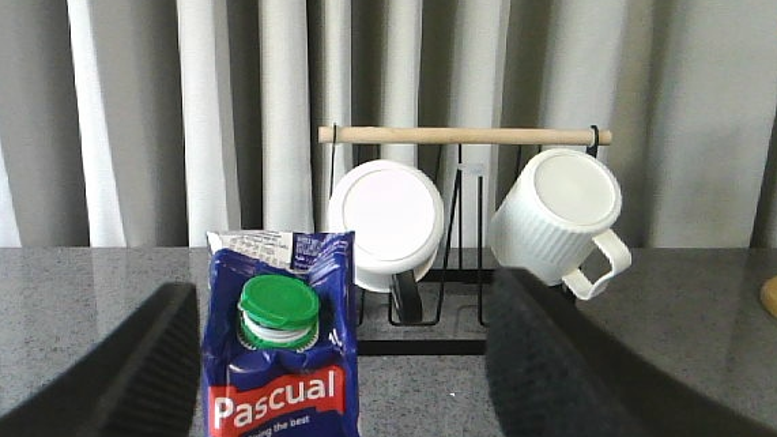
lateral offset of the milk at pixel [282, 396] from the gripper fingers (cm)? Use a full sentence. Seen from the wrist camera, the milk at pixel [282, 396] is offset from the fingertips by 2.6 cm to the left.
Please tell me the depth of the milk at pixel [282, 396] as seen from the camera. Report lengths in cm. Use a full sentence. The estimated depth of the milk at pixel [282, 396] from the camera is 24.4 cm.
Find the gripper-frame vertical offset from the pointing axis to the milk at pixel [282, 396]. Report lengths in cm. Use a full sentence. In the gripper's frame, the milk at pixel [282, 396] sits relative to its pointing line, up or down, at 9.7 cm down.
